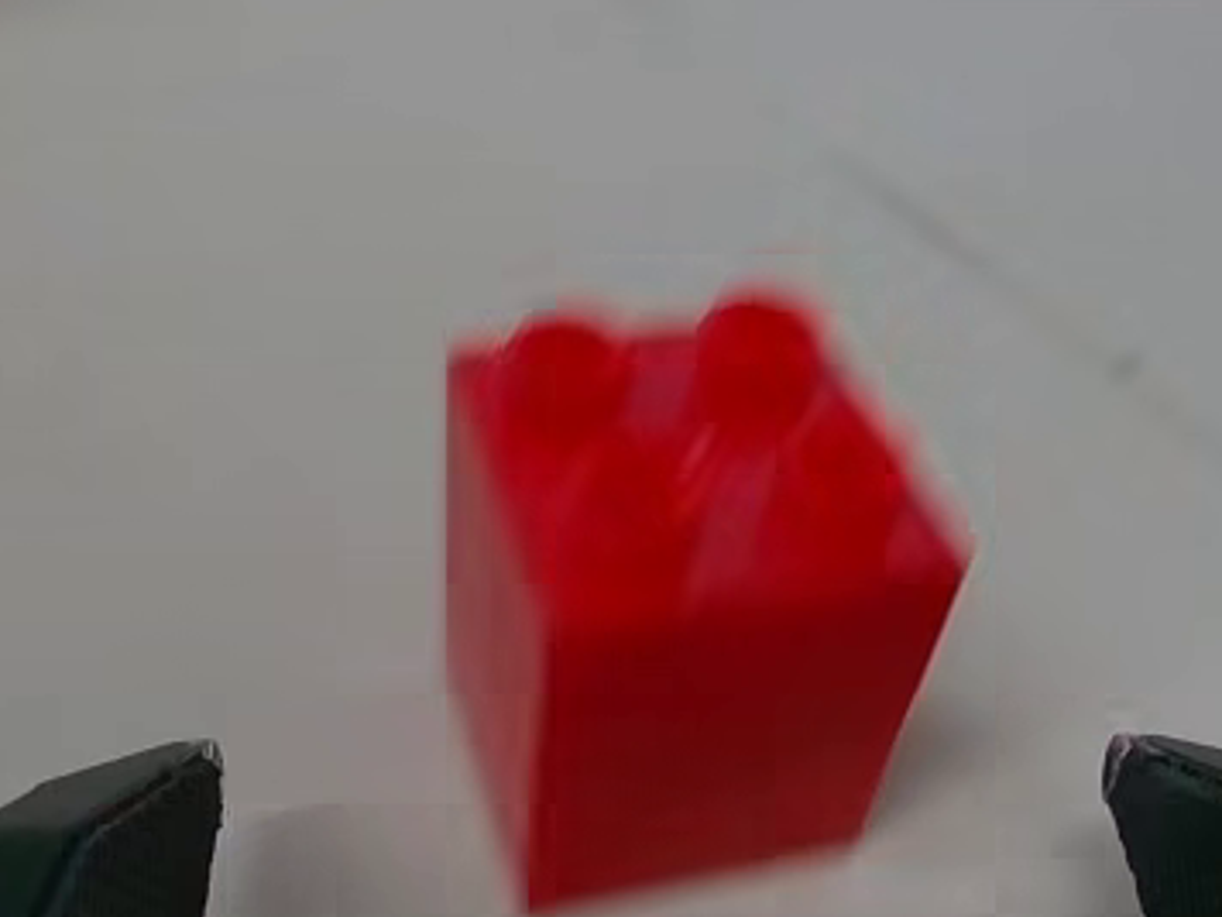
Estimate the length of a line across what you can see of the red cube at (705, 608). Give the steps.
Physical size: about 4.5 cm
Edges: (641, 323), (763, 863)
Apparent size = sqrt((763 - 641)^2 + (863 - 323)^2) = 554 px
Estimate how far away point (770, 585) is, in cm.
8.9
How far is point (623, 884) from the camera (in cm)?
11.1
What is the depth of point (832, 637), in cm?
9.4
